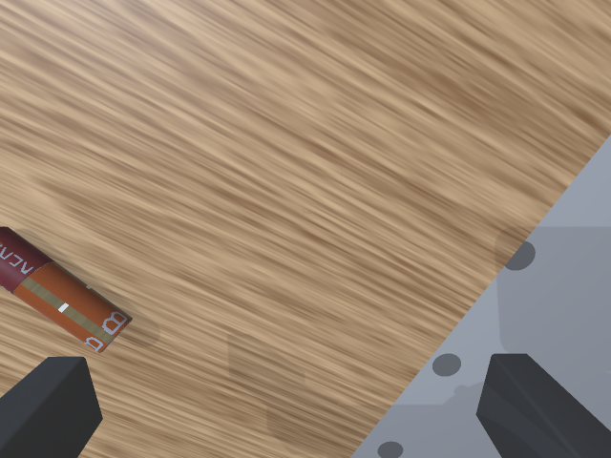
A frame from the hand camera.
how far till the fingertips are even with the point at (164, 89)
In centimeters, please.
approximately 4.2 centimeters

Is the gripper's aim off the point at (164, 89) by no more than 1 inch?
no

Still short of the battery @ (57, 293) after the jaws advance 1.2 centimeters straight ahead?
yes

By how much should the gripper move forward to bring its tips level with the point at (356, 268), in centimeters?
approximately 3.9 centimeters

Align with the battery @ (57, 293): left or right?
left

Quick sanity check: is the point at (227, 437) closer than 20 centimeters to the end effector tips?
yes

